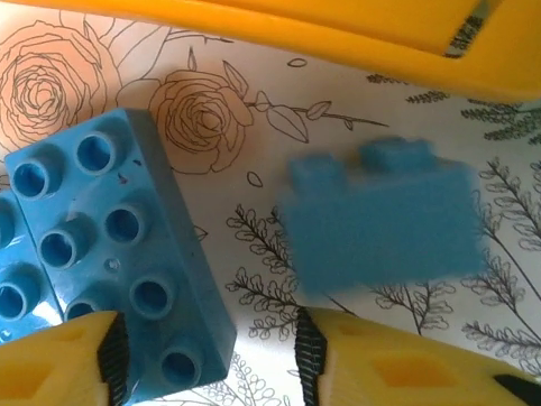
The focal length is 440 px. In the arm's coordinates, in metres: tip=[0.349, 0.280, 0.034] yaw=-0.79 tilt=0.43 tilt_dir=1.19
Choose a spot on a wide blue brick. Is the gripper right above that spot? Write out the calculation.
Wide blue brick: at (94, 186)
Spot straight below the gripper: (213, 323)
Gap right in the picture ≈ -0.025 m
Gap up in the picture ≈ 0.030 m
Picture right, in the arm's axes = (cos(yaw), sin(yaw)) = (cos(-0.79), sin(-0.79)) = (0.704, -0.710)
Picture up, in the arm's axes = (-sin(yaw), cos(yaw)) = (0.710, 0.704)
Move = gap right × picture right + gap up × picture up = -0.025 × (0.704, -0.710) + 0.030 × (0.710, 0.704) = (0.004, 0.039) m
Goal = tip + move = (0.349, 0.280) + (0.004, 0.039) = (0.353, 0.319) m
Length of the move = √(0.004² + 0.039²) = 0.039 m
Lined up (within 0.02 m)? 0.039 ≥ 0.02, so no
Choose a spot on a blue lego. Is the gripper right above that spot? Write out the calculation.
Blue lego: at (394, 220)
Spot straight below the gripper: (213, 323)
Gap right in the picture ≈ 0.035 m
Gap up in the picture ≈ 0.026 m
Picture right, in the arm's axes = (cos(yaw), sin(yaw)) = (cos(-0.79), sin(-0.79)) = (0.704, -0.710)
Picture up, in the arm's axes = (-sin(yaw), cos(yaw)) = (0.710, 0.704)
Move = gap right × picture right + gap up × picture up = 0.035 × (0.704, -0.710) + 0.026 × (0.710, 0.704) = (0.043, -0.007) m
Goal = tip + move = (0.349, 0.280) + (0.043, -0.007) = (0.392, 0.273) m
Length of the move = √(0.043² + (-0.007)²) = 0.044 m
Lined up (within 0.02 m)? 0.044 ≥ 0.02, so no
